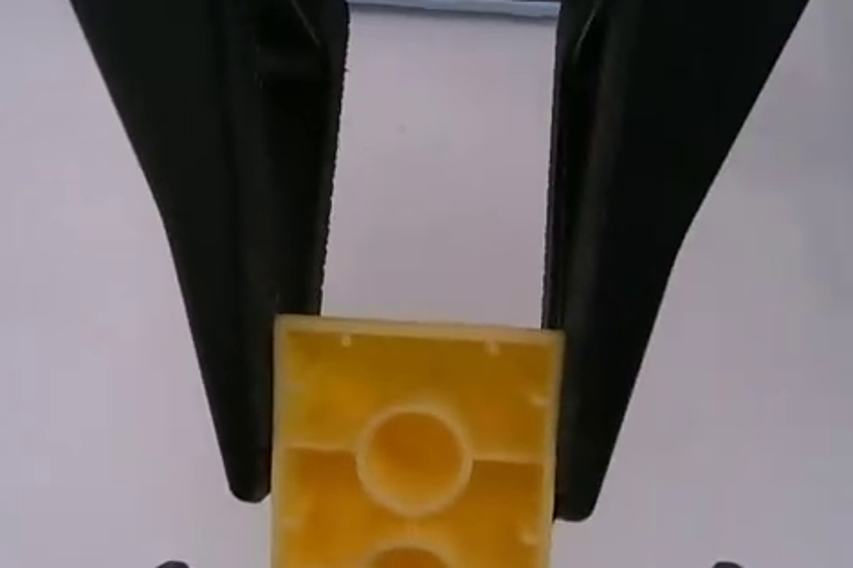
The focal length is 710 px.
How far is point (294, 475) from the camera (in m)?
0.082
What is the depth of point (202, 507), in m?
0.307
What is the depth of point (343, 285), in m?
0.359
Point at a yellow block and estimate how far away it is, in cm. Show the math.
Location: (415, 430)
Opposite edges: (273, 513), (548, 527)
Span in the image = √((548 − 273)² + (527 − 513)²) = 275 px
Actual span ≈ 3.2 cm
Depth = focal length × actual span ÷ span in the image = 710 × 3.2 ÷ 275 = 8.3 cm
